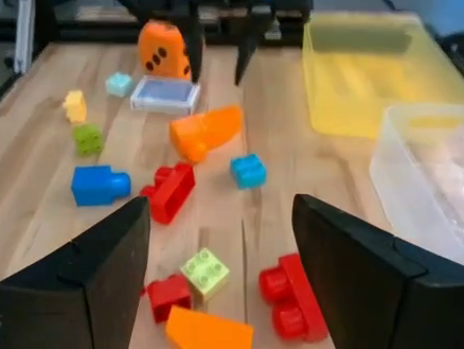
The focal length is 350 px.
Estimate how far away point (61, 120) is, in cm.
48.9
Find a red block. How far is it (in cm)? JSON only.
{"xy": [284, 281], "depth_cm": 28.3}
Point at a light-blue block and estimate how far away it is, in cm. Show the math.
Position in the image: (248, 169)
Opposite edges: (233, 176), (265, 167)
Size in the image = √((265 - 233)² + (176 - 167)²) = 33 px
Real size ≈ 3.7 cm
Depth = focal length · real size / size in the image = 350 · 3.7 / 33 = 39.2 cm
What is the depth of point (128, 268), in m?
0.080
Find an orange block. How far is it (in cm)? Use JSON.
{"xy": [201, 132], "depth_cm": 42.2}
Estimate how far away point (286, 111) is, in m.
0.501
